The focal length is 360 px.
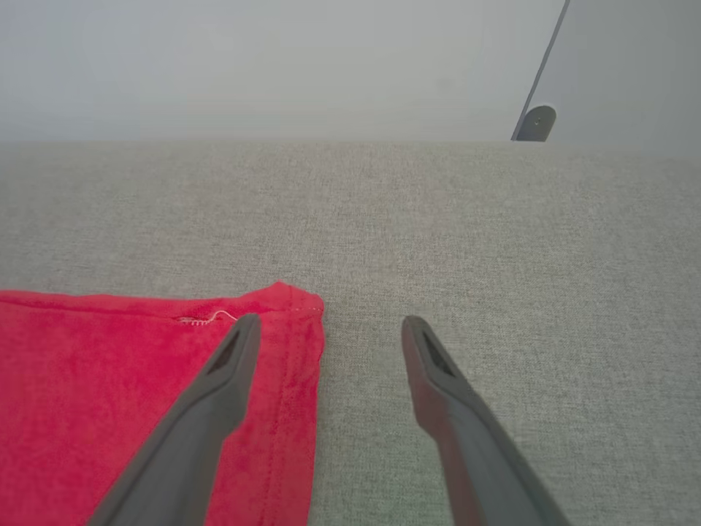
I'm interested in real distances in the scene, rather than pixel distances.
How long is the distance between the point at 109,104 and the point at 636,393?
615mm

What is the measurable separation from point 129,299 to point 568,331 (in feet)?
0.786

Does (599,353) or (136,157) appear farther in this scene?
(136,157)

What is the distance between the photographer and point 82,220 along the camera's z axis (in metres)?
0.237

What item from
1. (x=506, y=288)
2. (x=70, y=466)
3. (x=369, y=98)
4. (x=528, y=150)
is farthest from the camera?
(x=369, y=98)

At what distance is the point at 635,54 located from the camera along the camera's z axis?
449 millimetres

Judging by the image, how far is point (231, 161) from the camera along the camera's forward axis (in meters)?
0.281

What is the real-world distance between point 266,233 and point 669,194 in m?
0.283

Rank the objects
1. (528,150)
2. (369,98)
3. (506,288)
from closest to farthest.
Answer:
(506,288) → (528,150) → (369,98)

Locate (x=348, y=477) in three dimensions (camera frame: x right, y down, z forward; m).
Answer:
(-0.001, 0.092, 0.154)

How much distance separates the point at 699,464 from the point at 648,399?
0.103 feet

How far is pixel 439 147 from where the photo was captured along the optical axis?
29.4cm

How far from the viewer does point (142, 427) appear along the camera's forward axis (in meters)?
0.157

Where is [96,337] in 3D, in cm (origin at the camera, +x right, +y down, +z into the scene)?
(-13.5, 4.0, 18.1)

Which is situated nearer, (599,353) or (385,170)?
(599,353)

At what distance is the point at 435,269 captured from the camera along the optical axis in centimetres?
21.7

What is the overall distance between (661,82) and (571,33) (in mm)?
151

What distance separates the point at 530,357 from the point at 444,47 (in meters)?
0.359

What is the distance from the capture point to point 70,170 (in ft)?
0.906

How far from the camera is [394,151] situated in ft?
0.952

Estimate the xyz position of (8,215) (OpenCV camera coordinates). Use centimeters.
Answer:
(-25.2, -3.5, 24.2)

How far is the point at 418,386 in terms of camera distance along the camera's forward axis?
0.302 ft

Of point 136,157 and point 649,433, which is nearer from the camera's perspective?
point 649,433
